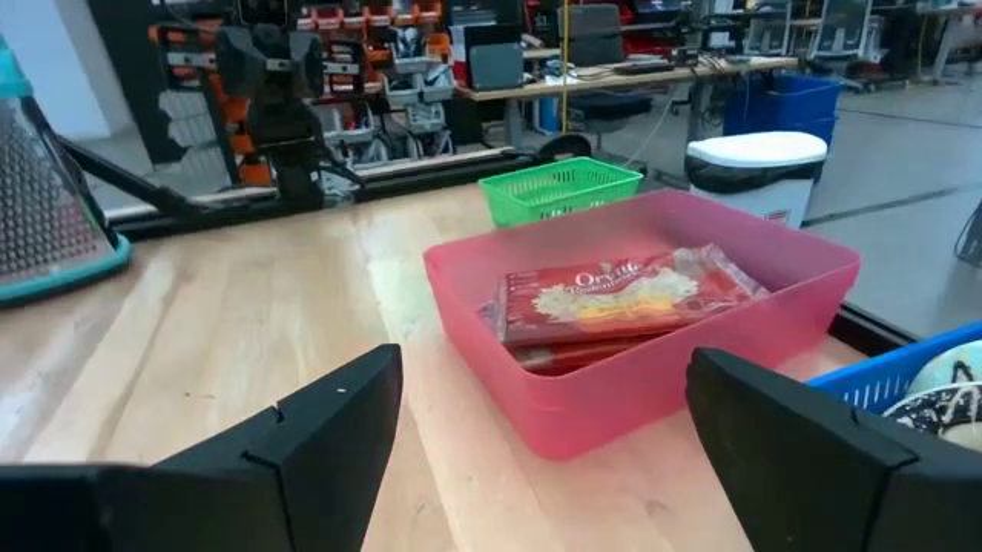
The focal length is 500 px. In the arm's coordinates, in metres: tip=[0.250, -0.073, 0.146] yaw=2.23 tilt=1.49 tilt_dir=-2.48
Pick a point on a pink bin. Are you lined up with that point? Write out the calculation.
Pink bin: at (571, 411)
Going straight down, the gripper lands: below the image
Offset right in the image ≈ 0.022 m
Offset up in the image ≈ 0.110 m
Image right, in the arm's axes = (cos(yaw), sin(yaw)) = (cos(2.23), sin(2.23)) = (-0.612, 0.790)
Image up, in the arm's axes = (-sin(yaw), cos(yaw)) = (-0.790, -0.612)
Move = offset right * image right + offset up * image up = 0.022 * (-0.612, 0.790) + 0.110 * (-0.790, -0.612) = (-0.100, -0.050) m
Goal = tip + move = (0.250, -0.073) + (-0.100, -0.050) = (0.150, -0.123) m
Distance to move = sqrt((-0.100)^2 + (-0.050)^2) = 0.112 m
Lined up (within 0.02 m)? 0.112 >= 0.02, so no
